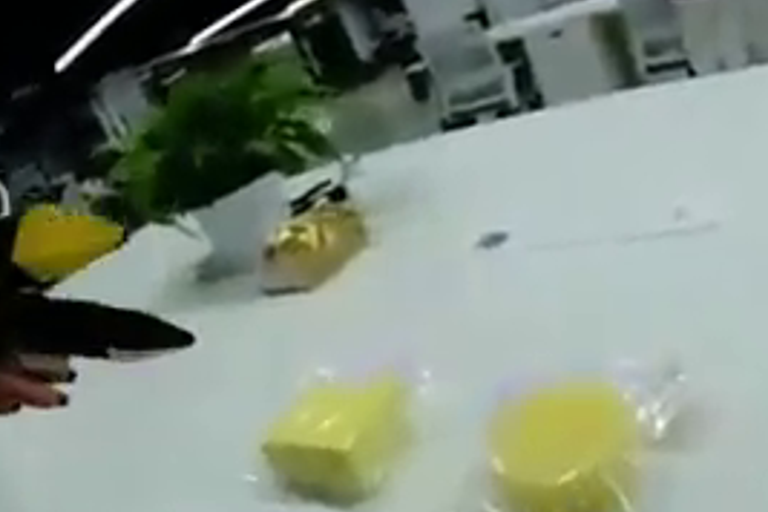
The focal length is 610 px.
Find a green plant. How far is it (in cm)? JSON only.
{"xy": [237, 122], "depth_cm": 89.0}
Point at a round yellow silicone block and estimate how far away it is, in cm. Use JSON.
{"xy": [565, 438], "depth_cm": 29.9}
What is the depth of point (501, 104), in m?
3.331
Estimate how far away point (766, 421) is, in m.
0.272
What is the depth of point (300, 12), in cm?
512.5
